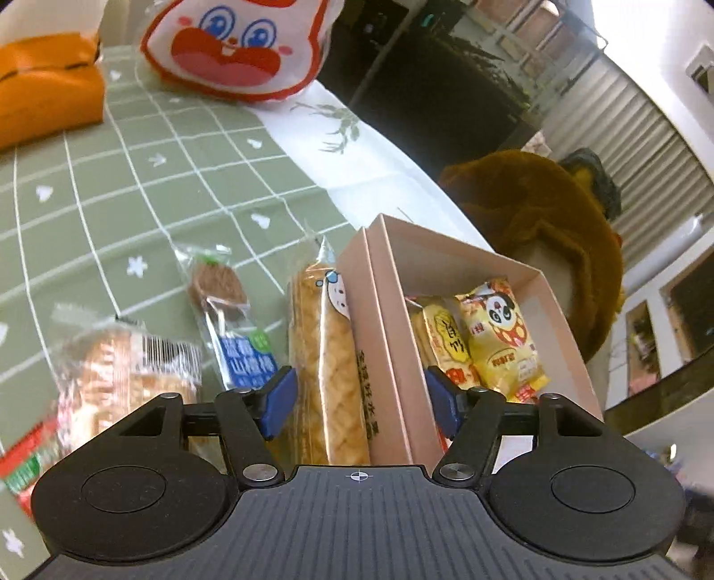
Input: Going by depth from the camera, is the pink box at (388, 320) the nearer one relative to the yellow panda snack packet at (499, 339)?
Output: Yes
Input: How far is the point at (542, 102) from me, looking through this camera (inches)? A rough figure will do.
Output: Roughly 60 inches.
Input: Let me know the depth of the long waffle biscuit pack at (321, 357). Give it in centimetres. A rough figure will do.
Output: 16 centimetres, roughly.
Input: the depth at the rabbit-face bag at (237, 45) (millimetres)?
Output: The rabbit-face bag at (237, 45) sits about 254 millimetres away.
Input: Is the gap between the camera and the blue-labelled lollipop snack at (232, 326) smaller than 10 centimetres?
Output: No
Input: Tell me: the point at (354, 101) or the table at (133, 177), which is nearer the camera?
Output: The table at (133, 177), by the look of it.
